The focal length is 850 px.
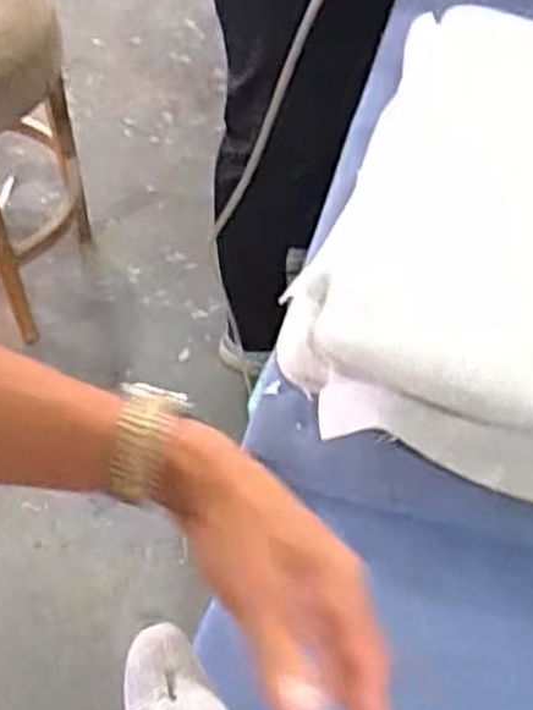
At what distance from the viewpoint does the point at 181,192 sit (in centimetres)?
196.0

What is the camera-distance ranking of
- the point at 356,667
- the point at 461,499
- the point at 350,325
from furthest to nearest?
the point at 461,499 > the point at 350,325 > the point at 356,667

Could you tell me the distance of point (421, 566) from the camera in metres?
0.649

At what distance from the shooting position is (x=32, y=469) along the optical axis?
371 mm

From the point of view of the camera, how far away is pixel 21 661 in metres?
1.354

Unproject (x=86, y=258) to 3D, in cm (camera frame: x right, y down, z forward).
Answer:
(-39.7, -20.6, 190.7)

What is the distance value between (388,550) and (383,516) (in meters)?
0.027

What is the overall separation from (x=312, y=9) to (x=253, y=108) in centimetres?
26.2

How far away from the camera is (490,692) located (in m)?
0.607

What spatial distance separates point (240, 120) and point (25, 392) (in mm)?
995

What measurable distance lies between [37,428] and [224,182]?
39.91 inches

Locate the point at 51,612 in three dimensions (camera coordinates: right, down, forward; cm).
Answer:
(-36.6, 44.0, 139.6)

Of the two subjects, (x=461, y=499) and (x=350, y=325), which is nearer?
(x=350, y=325)

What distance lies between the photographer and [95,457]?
0.368 meters

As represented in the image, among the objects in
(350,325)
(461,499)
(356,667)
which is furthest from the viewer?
(461,499)

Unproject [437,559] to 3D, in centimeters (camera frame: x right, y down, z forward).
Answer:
(13.4, 16.0, 64.7)

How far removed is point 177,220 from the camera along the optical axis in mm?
1938

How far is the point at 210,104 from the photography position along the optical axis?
2.207 metres

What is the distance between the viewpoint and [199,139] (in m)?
2.181

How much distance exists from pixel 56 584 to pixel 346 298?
1024 mm

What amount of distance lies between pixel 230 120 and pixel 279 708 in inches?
43.18

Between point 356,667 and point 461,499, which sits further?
point 461,499
